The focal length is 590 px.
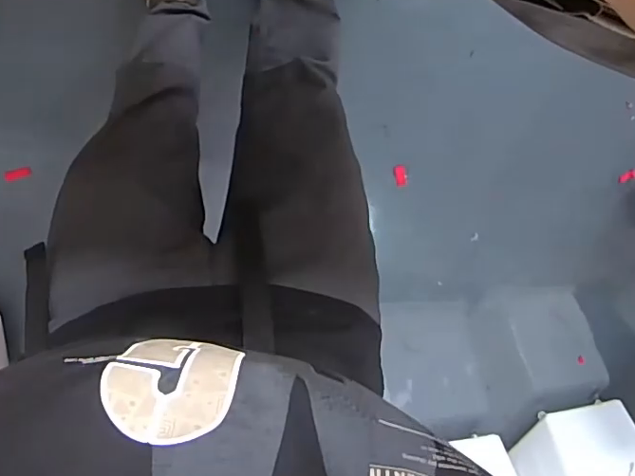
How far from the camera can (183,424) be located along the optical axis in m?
0.23

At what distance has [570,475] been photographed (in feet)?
7.52

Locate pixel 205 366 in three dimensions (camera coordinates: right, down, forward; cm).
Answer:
(-4.8, 5.8, 25.5)

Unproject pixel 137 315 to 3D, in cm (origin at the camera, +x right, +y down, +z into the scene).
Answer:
(-13.8, 6.2, 43.8)

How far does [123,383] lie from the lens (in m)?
0.23

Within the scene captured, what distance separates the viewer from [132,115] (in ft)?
2.05

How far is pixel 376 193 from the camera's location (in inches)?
58.29

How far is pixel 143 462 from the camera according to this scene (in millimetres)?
208

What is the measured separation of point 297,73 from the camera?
72.7 centimetres

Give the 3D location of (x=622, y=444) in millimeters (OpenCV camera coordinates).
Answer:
(1446, 958, 2316)

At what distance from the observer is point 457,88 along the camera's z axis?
1346mm

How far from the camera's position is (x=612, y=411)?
8.104 ft
